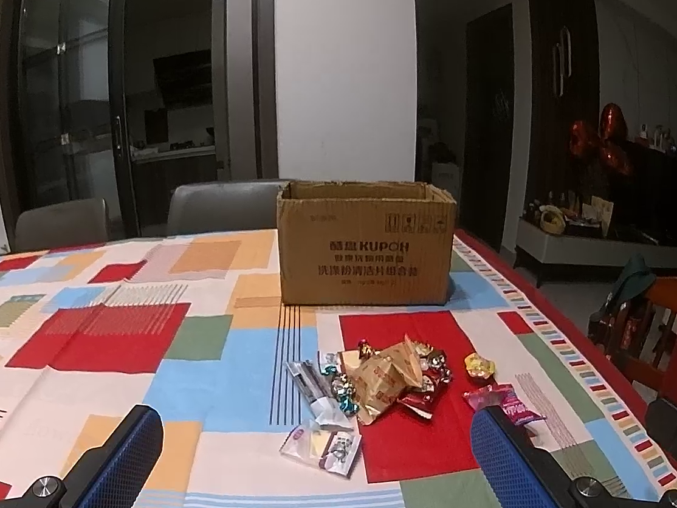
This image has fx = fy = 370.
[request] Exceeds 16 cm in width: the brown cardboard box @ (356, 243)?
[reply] yes
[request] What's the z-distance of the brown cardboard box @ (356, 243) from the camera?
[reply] It's about 0.48 m away.
